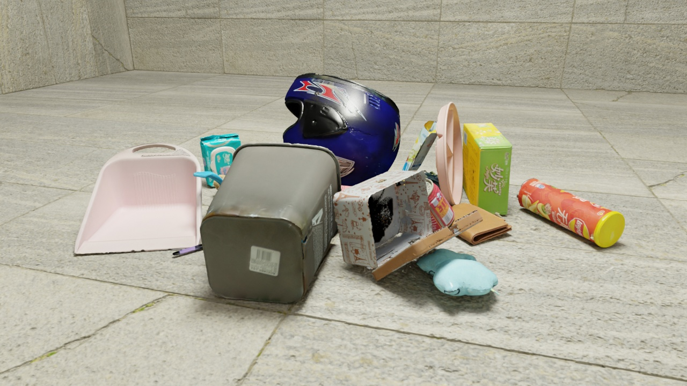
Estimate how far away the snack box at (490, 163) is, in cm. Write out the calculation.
Opposite edges: (490, 123), (490, 212)
Physical size across the line of sight ≈ 20.3 cm
Size in the image = 212 − 123 = 89 px
Focal length ≈ 490 px
Depth = focal length × physical size ÷ size in the image = 490 × 20.3 ÷ 89 = 111.8 cm
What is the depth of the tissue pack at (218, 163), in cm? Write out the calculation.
Opposite edges: (213, 135), (213, 187)
Physical size across the line of sight ≈ 12.8 cm
Size in the image = 187 − 135 = 52 px
Depth = focal length × physical size ÷ size in the image = 490 × 12.8 ÷ 52 = 120.6 cm
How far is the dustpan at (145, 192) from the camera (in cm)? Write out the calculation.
Opposite edges: (82, 220), (201, 220)
Physical size across the line of sight ≈ 23.7 cm
Size in the image = 201 − 82 = 119 px
Depth = focal length × physical size ÷ size in the image = 490 × 23.7 ÷ 119 = 97.6 cm
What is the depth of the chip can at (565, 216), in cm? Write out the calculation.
Opposite edges: (518, 193), (621, 234)
Physical size across the line of sight ≈ 22.4 cm
Size in the image = √((621 − 518)² + (234 − 193)²) = 111 px
Depth = focal length × physical size ÷ size in the image = 490 × 22.4 ÷ 111 = 98.9 cm
